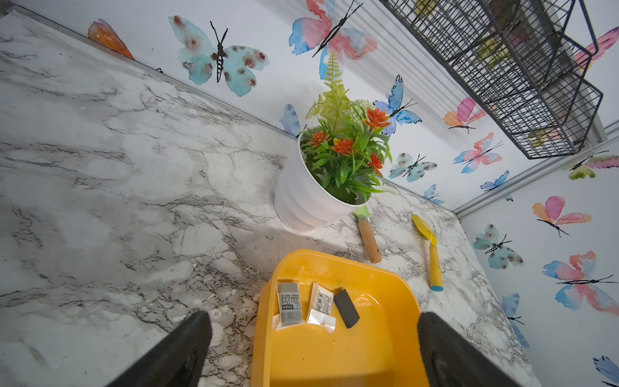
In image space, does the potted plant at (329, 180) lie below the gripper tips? No.
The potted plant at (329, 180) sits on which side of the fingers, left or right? Right.
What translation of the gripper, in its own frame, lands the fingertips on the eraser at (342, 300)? Right 4.5 centimeters, down 18.5 centimeters, forward 16.1 centimeters.
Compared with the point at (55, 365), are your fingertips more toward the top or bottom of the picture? Top.
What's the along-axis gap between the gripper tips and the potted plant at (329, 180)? 19.5 centimeters.
